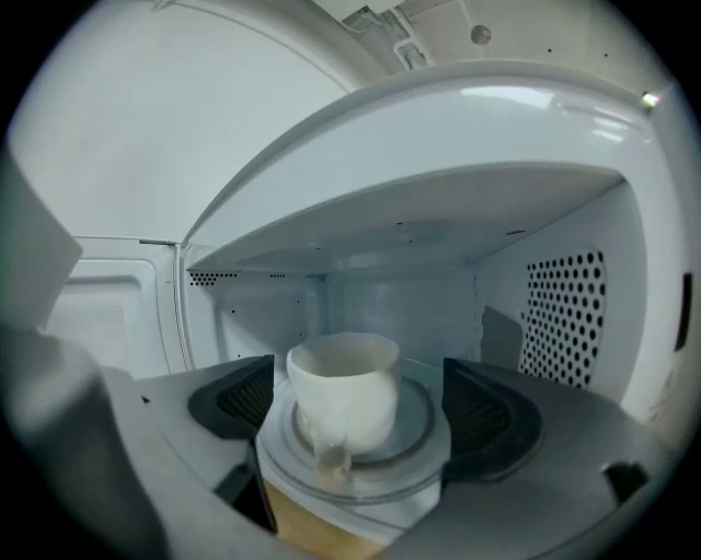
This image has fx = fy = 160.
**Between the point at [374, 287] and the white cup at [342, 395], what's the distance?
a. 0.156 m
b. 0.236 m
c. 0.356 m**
b. 0.236 m

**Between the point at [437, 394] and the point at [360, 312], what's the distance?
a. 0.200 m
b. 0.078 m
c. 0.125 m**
a. 0.200 m

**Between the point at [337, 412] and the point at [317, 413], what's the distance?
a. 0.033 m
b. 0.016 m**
b. 0.016 m

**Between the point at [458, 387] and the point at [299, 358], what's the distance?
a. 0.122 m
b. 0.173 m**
a. 0.122 m

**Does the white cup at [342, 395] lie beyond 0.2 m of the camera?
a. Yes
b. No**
b. No

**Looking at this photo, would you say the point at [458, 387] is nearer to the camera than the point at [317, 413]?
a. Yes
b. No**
a. Yes

